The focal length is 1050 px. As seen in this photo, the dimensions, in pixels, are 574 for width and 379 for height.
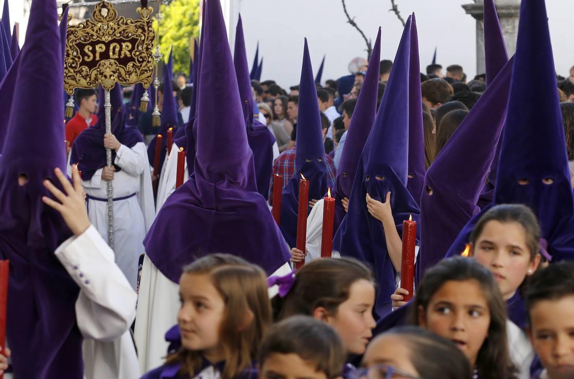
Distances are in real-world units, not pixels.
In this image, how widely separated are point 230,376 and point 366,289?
58cm

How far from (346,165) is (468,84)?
4.47 meters

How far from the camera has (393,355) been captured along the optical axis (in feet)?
7.58

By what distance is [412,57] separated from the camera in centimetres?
579

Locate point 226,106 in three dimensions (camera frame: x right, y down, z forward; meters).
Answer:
(-0.30, -0.41, 5.17)

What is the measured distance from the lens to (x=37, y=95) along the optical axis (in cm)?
364

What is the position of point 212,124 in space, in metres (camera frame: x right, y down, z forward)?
(-0.36, -0.32, 5.15)

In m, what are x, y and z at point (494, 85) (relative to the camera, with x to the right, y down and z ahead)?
(0.85, -0.42, 4.26)

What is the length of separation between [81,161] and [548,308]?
6.37m

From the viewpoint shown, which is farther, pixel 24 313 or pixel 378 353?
pixel 24 313

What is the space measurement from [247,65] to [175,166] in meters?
1.12

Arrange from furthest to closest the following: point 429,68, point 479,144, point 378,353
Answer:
1. point 429,68
2. point 479,144
3. point 378,353

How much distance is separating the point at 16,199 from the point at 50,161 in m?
0.18

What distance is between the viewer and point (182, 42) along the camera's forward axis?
32.8 meters

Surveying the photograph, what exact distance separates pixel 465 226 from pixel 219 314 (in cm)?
121

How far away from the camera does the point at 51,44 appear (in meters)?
3.73

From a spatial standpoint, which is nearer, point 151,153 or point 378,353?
point 378,353

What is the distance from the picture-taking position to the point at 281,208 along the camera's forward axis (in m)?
7.31

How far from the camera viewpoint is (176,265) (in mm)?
4937

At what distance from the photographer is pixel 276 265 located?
494 cm

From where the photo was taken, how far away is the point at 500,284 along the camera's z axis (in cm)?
323

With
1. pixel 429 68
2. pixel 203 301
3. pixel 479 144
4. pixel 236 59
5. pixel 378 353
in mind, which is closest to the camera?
pixel 378 353

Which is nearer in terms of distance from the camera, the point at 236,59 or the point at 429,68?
the point at 236,59
